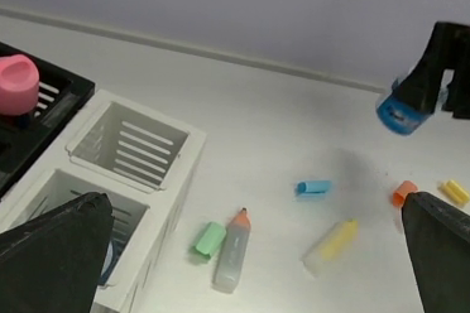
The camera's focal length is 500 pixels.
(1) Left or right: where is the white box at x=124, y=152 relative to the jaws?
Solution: left
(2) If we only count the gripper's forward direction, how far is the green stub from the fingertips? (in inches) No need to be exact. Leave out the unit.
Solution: 7
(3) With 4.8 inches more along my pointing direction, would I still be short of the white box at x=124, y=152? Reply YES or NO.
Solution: YES
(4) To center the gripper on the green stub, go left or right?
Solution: left
